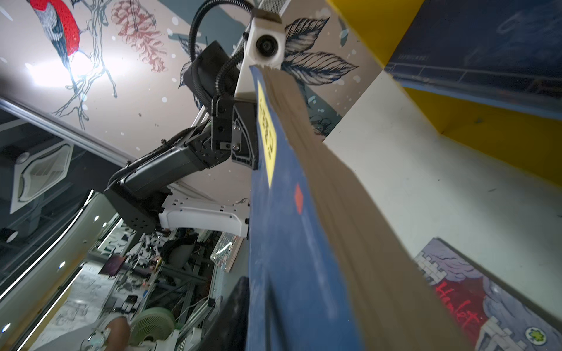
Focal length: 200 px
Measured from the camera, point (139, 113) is 64.6 centimeters away.
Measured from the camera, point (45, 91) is 58.9 centimeters away.
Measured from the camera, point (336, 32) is 59.2 centimeters away.
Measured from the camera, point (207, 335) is 6.2 centimeters away.
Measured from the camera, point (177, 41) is 56.5 centimeters away.
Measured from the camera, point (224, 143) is 25.2 centimeters away.
